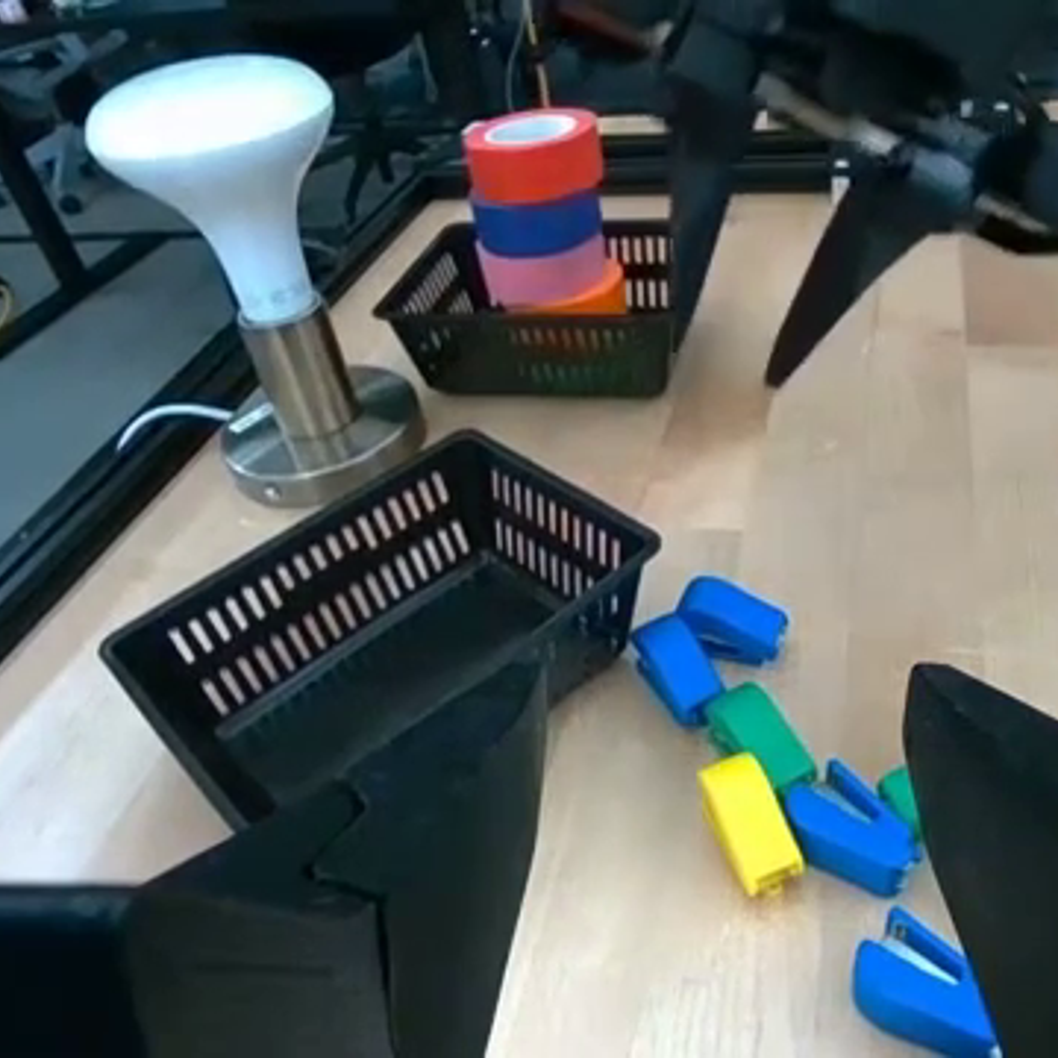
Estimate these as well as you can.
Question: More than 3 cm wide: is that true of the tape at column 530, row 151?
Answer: yep

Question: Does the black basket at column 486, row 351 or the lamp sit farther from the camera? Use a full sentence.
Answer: Checking the black basket at column 486, row 351 against the lamp, the farther from the camera turns out to be the black basket.

